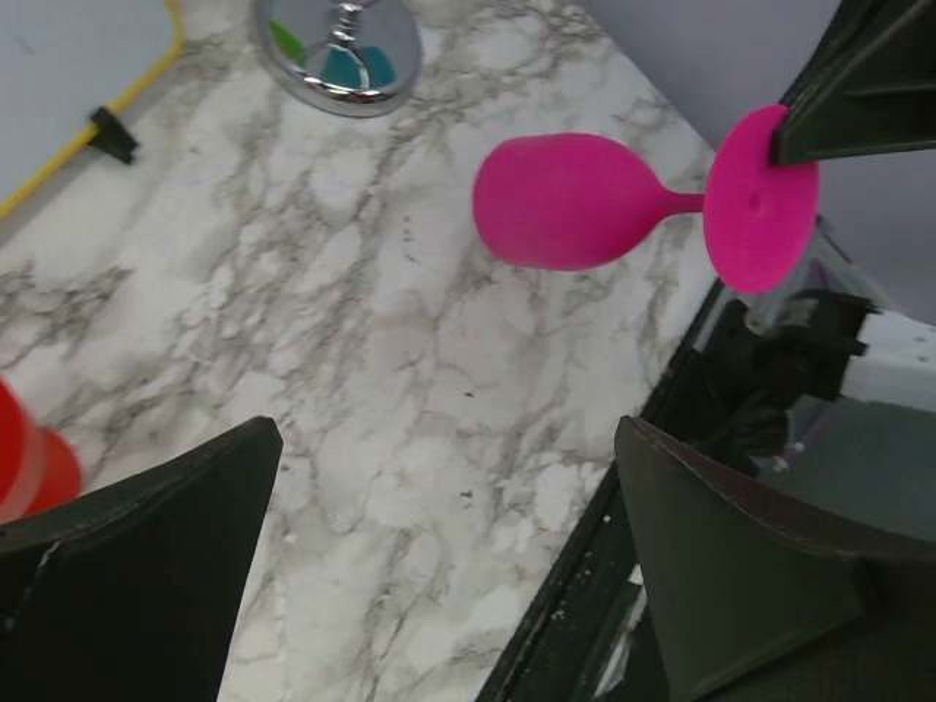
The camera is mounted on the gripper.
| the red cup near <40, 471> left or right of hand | left |
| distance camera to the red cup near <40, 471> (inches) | 9 |
